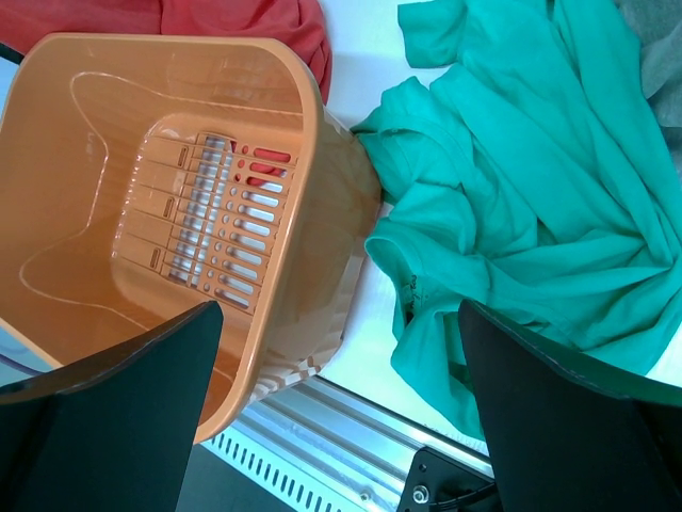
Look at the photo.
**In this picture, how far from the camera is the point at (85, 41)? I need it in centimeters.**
About 36.4 centimeters from the camera.

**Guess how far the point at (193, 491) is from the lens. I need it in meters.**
Its depth is about 0.466 meters.

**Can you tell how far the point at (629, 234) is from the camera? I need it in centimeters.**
That's 27.1 centimeters.

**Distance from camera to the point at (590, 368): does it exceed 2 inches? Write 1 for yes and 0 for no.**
1

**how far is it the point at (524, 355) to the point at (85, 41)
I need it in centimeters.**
approx 43.7 centimeters

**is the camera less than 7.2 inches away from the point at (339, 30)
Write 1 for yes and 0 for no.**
0

